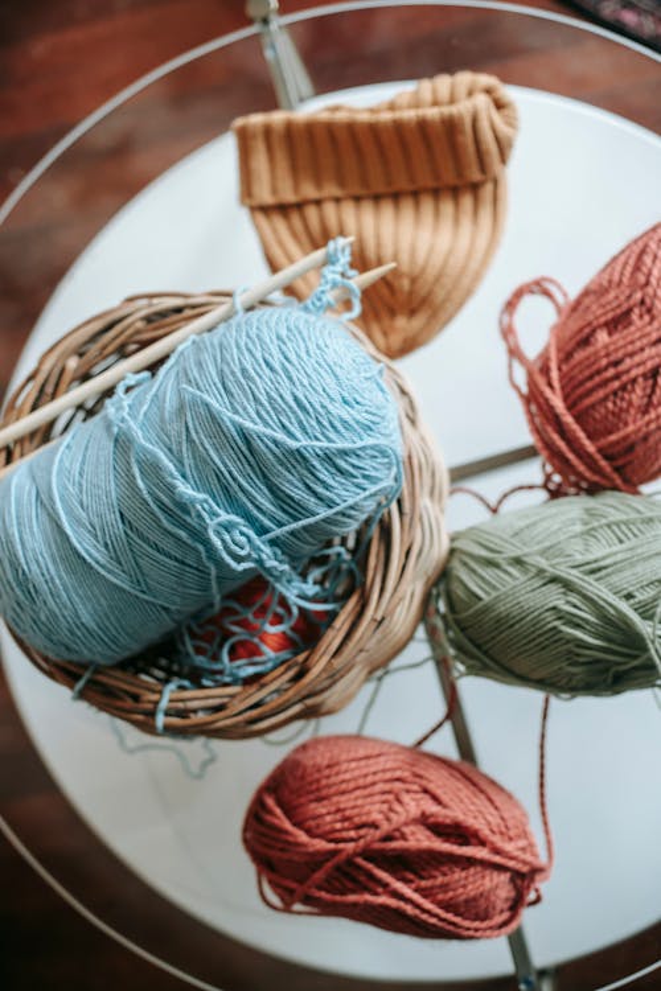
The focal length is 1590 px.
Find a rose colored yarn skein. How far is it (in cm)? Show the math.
Location: (391, 839)
Edge pixels: (251, 807), (547, 874)
Apparent size = √((547 - 251)² + (874 - 807)²) = 303 px
True size ≈ 18.5 cm
Depth = focal length · true size / apparent size = 1590 · 18.5 / 303 = 97.1 cm
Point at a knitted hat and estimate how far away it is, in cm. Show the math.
Location: (389, 193)
Edge pixels: (241, 183), (505, 204)
Apparent size = √((505 - 241)² + (204 - 183)²) = 265 px
True size ≈ 18.4 cm
Depth = focal length · true size / apparent size = 1590 · 18.4 / 265 = 110.4 cm
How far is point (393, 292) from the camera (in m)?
1.090
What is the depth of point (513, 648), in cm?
99.1
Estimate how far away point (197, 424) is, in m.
0.926
